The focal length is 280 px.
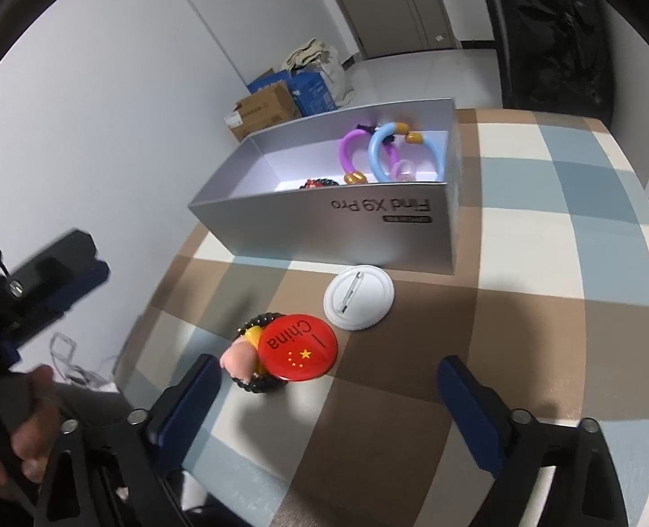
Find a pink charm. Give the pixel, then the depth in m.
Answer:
(237, 359), 0.135 m

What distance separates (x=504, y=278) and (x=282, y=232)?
13.4 centimetres

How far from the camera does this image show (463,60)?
1366 millimetres

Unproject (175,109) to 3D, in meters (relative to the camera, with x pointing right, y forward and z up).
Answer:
(-0.592, 0.868, 0.622)

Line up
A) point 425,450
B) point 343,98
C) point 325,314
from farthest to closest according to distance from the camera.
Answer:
point 343,98
point 325,314
point 425,450

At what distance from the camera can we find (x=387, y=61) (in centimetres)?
177.4

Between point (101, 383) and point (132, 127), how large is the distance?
3.045 feet

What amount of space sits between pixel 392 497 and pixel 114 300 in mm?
1036

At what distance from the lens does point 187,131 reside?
94.2 centimetres

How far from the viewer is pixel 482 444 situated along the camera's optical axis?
5.9cm

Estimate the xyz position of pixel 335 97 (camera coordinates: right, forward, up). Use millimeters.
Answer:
(58, 1355, 932)

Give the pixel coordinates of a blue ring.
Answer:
(379, 154)

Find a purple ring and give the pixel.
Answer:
(343, 150)

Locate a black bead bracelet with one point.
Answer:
(257, 382)

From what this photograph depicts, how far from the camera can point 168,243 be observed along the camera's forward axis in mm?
952

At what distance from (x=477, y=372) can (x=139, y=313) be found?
108.1 centimetres

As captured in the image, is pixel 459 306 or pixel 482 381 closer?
pixel 482 381

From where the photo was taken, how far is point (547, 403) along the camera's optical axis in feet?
0.266

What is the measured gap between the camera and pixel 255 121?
1018 millimetres

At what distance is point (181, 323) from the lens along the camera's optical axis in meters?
0.212

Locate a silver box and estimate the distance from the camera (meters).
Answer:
[323, 227], 0.152 meters

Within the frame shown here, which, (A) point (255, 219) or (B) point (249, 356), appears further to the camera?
(A) point (255, 219)
